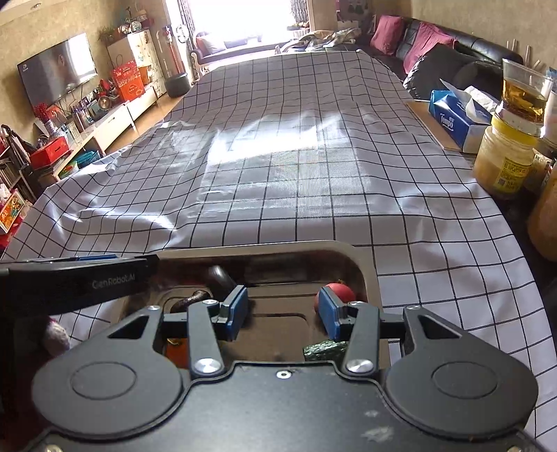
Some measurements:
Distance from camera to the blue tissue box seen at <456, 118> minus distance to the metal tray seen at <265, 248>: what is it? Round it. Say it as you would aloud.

Ten centimetres.

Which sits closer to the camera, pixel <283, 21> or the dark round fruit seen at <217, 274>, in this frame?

The dark round fruit seen at <217, 274>.

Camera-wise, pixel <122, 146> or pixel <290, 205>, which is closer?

Pixel <290, 205>.

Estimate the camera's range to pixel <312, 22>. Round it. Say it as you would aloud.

Two hundred eighty-two centimetres.

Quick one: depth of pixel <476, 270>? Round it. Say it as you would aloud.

Twenty-two centimetres.

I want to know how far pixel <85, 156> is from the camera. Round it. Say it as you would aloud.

Two hundred centimetres.

